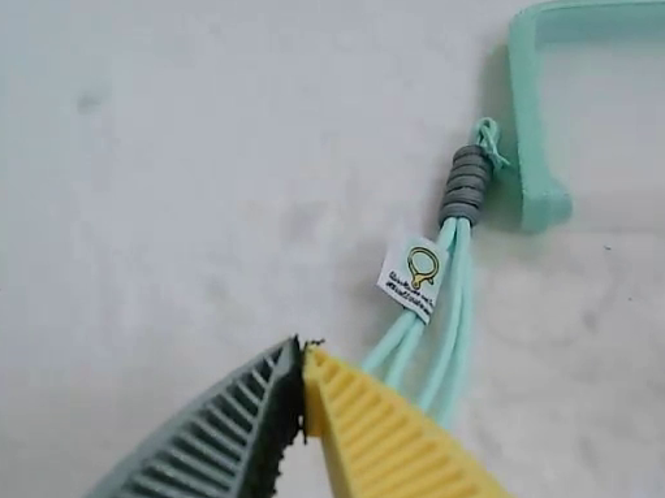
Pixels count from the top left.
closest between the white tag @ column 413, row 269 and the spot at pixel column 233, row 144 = white tag @ column 413, row 269
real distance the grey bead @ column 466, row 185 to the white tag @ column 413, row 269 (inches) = 1.8
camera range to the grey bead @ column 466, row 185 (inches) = 9.1
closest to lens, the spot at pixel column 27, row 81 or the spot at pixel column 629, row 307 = spot at pixel column 629, row 307
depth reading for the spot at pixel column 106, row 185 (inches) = 10.5
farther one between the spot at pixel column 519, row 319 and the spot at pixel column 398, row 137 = spot at pixel column 398, row 137
